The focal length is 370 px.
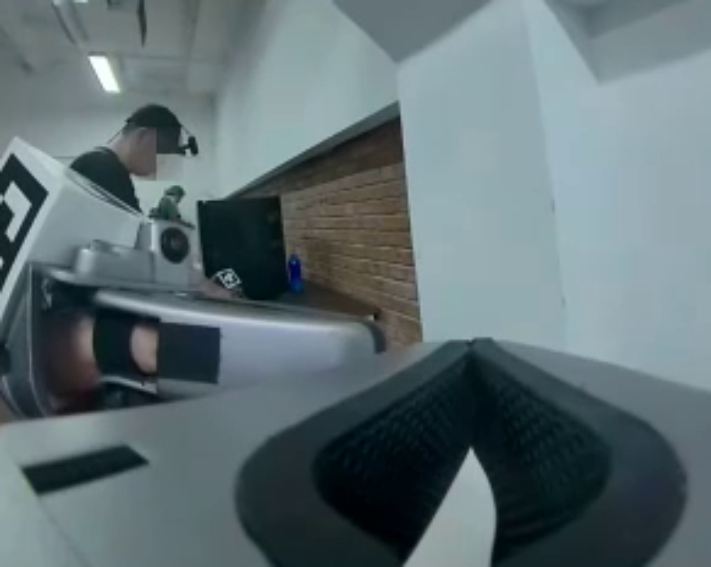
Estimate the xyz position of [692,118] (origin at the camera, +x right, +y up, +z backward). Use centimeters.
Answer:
(50.6, 22.0, -36.8)

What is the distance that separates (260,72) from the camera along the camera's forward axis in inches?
91.92

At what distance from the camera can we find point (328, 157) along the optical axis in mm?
1752

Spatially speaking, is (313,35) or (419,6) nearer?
(419,6)

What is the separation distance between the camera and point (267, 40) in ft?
7.115

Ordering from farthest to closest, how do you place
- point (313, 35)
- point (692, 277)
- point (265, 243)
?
point (265, 243) → point (313, 35) → point (692, 277)

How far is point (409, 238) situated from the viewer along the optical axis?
123.1cm

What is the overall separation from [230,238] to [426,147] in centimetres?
128.9

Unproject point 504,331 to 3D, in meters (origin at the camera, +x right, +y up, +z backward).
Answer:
(0.249, -0.092, -0.620)

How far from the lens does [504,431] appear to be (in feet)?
0.322

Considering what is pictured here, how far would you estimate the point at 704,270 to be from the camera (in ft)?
1.379

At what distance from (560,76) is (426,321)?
1.884 ft

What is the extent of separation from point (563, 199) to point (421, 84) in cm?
40.4

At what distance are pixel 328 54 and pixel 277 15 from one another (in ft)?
3.594

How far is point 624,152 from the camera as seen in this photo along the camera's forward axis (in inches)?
19.38

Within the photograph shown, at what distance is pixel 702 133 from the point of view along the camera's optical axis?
1.186ft

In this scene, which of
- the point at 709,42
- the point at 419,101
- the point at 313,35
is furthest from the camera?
the point at 313,35

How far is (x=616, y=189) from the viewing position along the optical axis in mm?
525

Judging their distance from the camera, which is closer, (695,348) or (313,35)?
(695,348)

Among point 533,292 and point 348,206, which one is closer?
point 533,292

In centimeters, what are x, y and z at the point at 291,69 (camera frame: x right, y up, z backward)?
(-37.5, 104.6, -170.6)

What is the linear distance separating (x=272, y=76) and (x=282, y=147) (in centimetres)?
53.0

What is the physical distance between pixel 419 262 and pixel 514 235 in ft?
0.948
